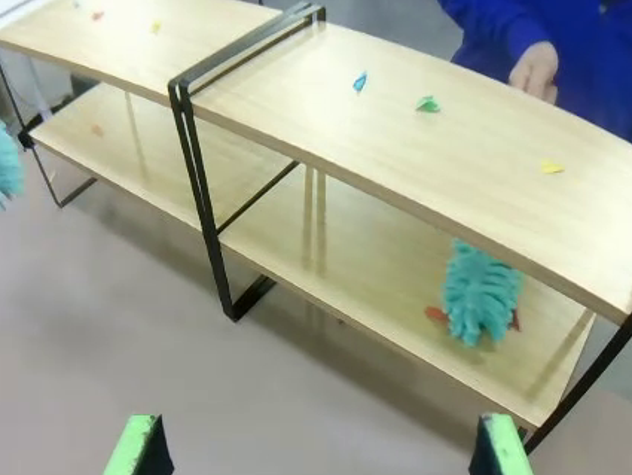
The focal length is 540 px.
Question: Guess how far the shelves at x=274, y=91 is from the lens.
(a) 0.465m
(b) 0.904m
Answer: a

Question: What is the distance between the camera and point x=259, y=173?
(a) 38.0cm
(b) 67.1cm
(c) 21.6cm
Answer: b

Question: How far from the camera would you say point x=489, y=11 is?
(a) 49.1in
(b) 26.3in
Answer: b

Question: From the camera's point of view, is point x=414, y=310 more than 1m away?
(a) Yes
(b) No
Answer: b

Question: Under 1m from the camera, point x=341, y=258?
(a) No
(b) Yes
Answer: b

